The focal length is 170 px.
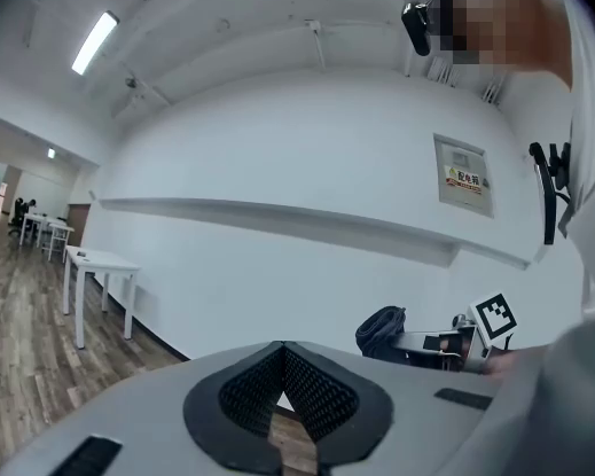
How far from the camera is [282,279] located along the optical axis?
1.167 metres

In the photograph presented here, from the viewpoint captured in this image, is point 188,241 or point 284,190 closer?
point 284,190

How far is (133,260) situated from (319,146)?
95.29 inches

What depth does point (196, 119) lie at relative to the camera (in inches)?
65.43

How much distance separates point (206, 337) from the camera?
1179 millimetres

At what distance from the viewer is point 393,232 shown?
42.44 inches

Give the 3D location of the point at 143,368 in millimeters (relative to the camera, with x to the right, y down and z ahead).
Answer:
(-1259, 1055, 862)

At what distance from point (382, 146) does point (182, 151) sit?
1875 mm

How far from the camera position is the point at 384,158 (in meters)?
1.061

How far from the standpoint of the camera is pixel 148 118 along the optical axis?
218.6 cm

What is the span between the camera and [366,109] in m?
1.188

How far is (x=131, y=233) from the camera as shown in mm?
1747

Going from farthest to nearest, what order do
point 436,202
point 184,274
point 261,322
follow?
point 184,274, point 261,322, point 436,202

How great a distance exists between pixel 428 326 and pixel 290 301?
0.933 metres

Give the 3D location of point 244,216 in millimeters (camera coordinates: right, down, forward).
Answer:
(-422, -182, 1356)

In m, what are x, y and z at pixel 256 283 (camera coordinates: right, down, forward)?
(-0.299, 0.332, 1.199)

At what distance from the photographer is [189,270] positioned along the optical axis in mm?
1366

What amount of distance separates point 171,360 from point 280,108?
2.522 m

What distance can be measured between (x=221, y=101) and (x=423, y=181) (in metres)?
2.140

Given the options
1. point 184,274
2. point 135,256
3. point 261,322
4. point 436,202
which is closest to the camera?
point 436,202

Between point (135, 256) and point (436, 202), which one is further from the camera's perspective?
point (135, 256)

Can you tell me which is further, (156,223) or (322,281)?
(156,223)

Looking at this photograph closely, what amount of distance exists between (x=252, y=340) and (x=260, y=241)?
74.2 centimetres
